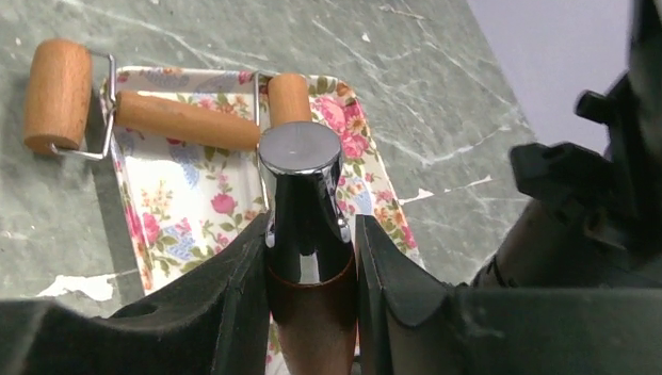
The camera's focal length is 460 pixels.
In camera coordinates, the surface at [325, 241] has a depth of 10.5 cm.
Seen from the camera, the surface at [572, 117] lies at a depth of 60.0 cm.
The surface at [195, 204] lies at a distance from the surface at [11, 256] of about 9.9 cm.
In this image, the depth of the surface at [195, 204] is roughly 29.2 cm.
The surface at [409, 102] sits 48.5 cm from the camera.
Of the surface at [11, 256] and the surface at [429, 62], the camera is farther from the surface at [429, 62].
